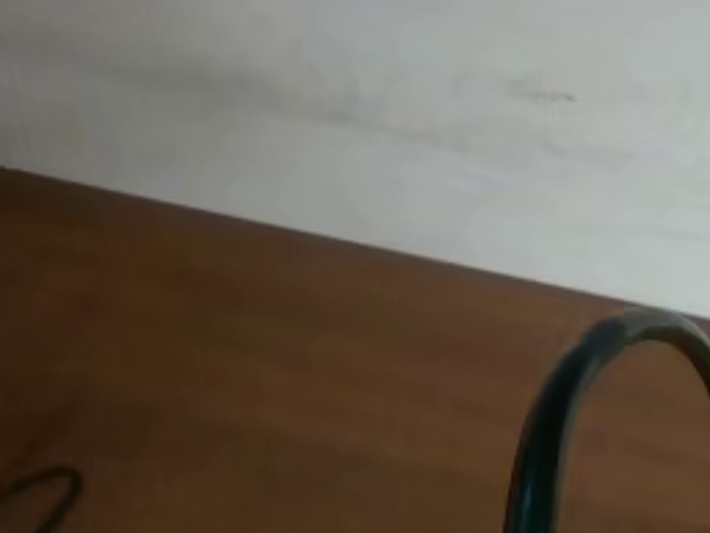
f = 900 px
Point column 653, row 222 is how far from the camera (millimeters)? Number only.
539
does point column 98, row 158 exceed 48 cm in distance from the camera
Yes
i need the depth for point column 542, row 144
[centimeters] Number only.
52.3
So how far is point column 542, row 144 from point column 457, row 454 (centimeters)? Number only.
19.6
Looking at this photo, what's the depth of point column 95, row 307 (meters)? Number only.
0.645
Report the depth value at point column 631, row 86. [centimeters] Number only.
46.6
